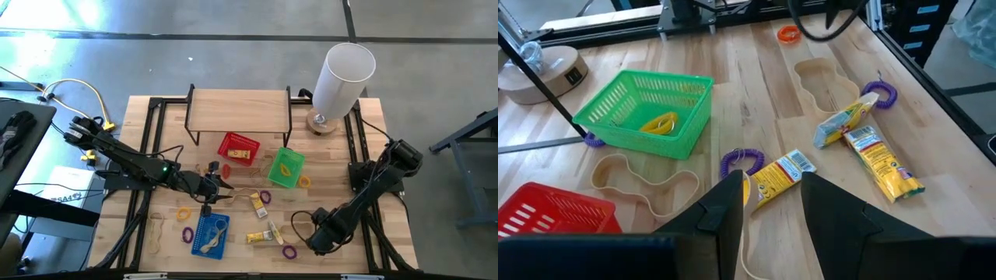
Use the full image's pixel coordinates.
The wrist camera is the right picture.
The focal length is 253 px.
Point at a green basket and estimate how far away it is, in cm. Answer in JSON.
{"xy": [630, 101], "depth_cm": 38.6}
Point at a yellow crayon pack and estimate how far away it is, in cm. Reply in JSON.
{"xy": [783, 175], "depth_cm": 27.9}
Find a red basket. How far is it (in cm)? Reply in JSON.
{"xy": [552, 214], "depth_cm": 26.9}
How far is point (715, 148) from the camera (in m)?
0.333
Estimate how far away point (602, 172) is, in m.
0.321
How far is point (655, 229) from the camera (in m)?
0.268
